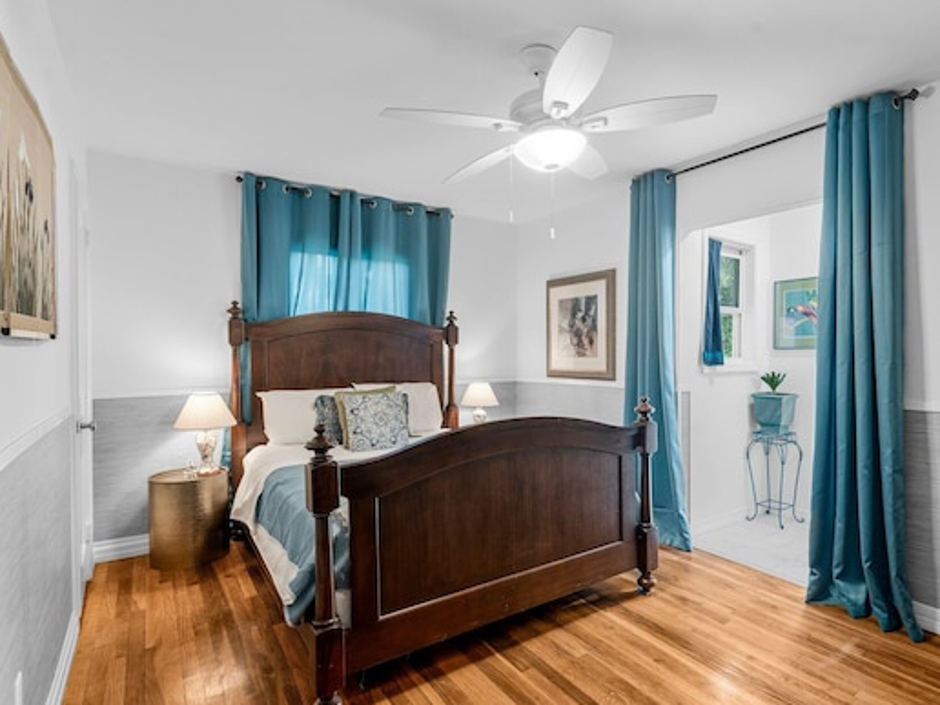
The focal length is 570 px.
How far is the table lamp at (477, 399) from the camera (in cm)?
469.3
